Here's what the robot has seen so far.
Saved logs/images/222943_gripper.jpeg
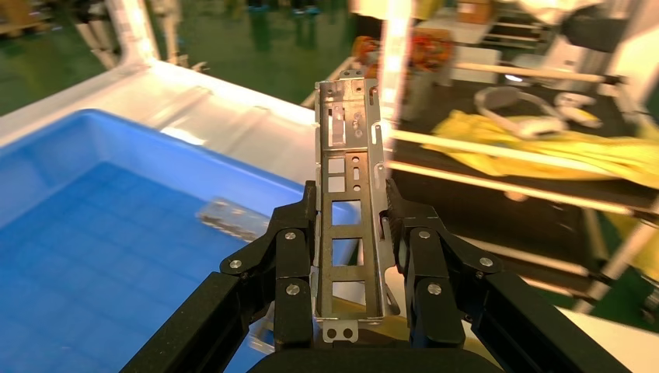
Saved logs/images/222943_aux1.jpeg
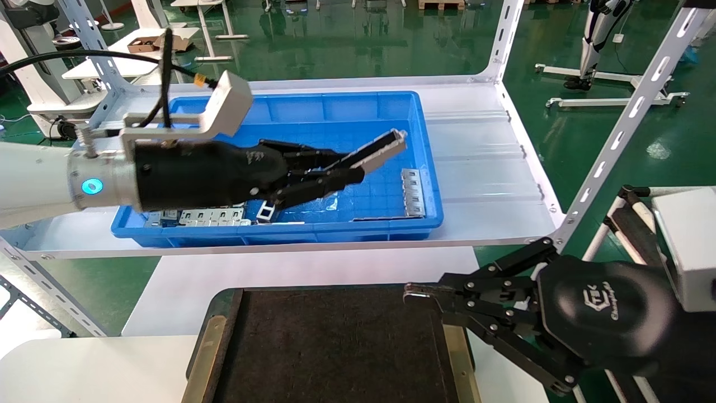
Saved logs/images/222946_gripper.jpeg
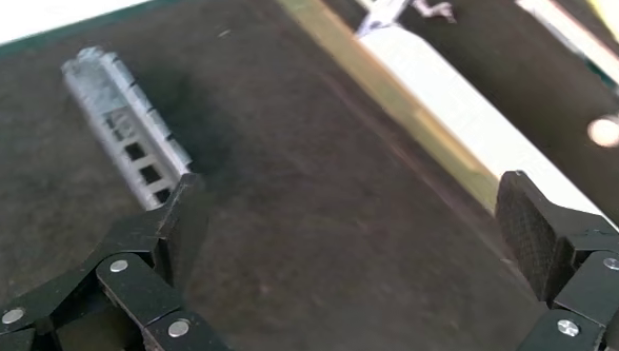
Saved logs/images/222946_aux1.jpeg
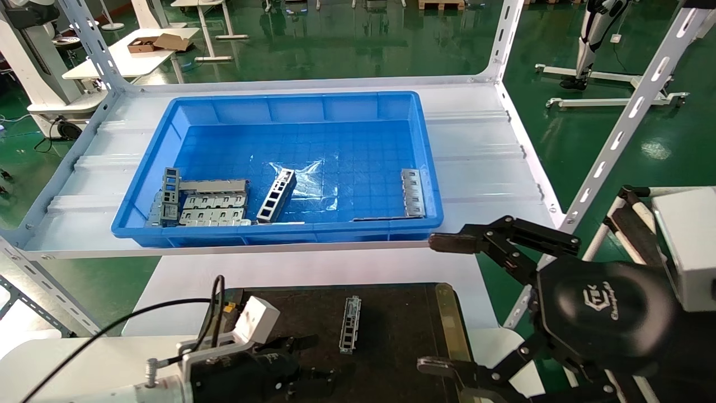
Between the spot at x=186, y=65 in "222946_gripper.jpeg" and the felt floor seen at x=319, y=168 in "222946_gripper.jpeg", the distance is 13.6 centimetres.
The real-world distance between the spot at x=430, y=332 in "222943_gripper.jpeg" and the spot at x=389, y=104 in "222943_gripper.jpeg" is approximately 47.0 centimetres.
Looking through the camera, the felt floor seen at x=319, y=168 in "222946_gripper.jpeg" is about 35.6 centimetres away.
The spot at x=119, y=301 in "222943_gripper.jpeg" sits 31.8 centimetres from the camera.
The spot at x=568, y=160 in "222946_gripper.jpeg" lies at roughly 120.2 centimetres from the camera.
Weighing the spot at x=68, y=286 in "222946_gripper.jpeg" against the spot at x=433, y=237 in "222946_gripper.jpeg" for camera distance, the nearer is the spot at x=68, y=286 in "222946_gripper.jpeg".
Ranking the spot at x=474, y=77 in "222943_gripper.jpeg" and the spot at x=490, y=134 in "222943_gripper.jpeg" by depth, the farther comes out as the spot at x=474, y=77 in "222943_gripper.jpeg".
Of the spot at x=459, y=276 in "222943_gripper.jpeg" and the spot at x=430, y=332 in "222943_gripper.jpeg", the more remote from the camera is the spot at x=459, y=276 in "222943_gripper.jpeg".
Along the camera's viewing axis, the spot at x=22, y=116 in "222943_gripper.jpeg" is 50.9 centimetres out.
